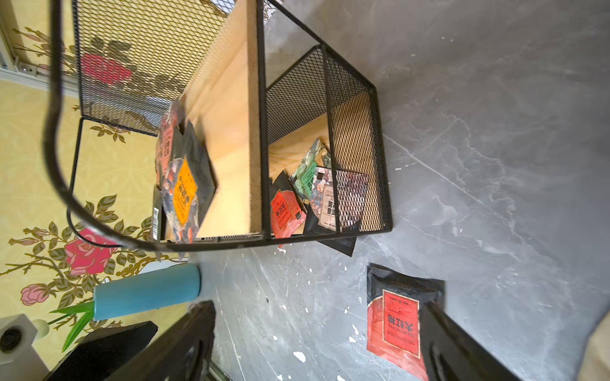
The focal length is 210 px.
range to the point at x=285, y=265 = 352mm
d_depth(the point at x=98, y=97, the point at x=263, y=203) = 506mm
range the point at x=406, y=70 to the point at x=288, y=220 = 232mm
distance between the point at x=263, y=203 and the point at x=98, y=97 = 825mm
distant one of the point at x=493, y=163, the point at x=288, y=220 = the point at x=288, y=220
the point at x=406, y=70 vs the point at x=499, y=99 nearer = the point at x=499, y=99
